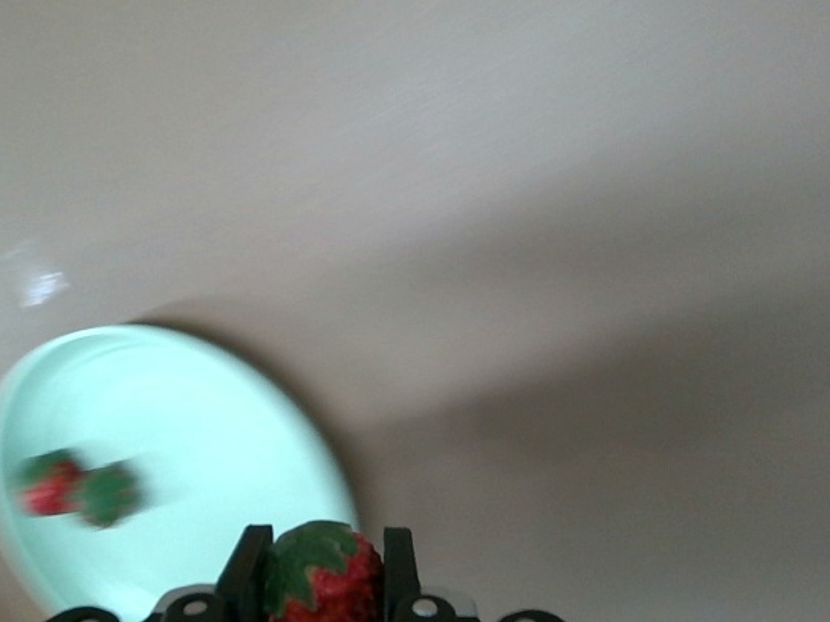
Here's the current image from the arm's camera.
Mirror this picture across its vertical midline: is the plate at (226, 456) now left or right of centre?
Right
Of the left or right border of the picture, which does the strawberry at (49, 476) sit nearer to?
Left
